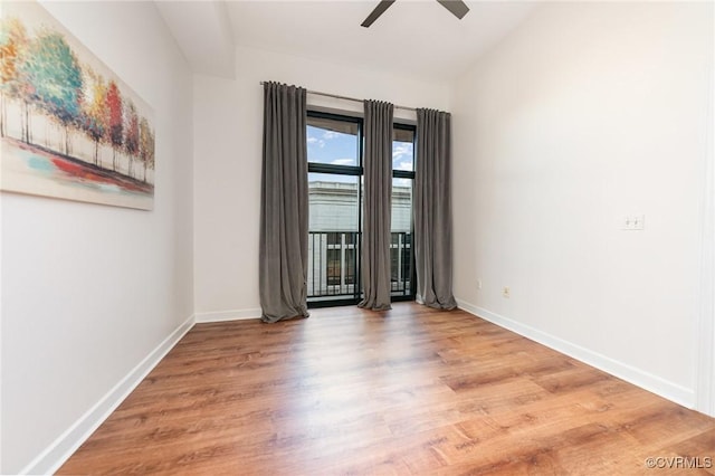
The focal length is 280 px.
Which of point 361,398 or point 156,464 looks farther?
point 361,398

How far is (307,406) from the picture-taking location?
1.64 meters

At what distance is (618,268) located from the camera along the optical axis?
2064 mm

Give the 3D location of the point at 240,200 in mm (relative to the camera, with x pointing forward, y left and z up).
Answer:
(3227, 1366, 438)

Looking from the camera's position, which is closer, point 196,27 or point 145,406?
point 145,406

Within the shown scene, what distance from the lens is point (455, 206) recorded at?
3.85 meters

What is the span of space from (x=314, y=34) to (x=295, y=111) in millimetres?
791

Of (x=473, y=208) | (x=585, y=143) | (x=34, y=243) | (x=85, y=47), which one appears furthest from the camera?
(x=473, y=208)

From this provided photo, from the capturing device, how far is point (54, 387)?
1.20m

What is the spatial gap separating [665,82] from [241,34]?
363cm

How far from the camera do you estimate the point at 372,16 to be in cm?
242

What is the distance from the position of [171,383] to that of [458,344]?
2.30 meters

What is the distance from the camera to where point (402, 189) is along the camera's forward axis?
13.3ft

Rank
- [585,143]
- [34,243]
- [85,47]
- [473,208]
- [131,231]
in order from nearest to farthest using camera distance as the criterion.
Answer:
[34,243] < [85,47] < [131,231] < [585,143] < [473,208]

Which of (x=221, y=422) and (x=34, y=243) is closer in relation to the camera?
(x=34, y=243)

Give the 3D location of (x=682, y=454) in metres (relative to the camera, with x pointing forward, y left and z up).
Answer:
(1.31, -1.54, -1.02)

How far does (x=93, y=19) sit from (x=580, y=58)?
338cm

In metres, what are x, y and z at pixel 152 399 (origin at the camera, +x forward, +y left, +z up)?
(1.69, 1.26, -0.99)

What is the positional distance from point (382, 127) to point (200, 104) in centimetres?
213

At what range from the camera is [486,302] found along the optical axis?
331cm

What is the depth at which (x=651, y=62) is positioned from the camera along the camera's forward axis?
187cm

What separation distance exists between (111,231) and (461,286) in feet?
11.9

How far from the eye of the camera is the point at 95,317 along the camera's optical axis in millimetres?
1467
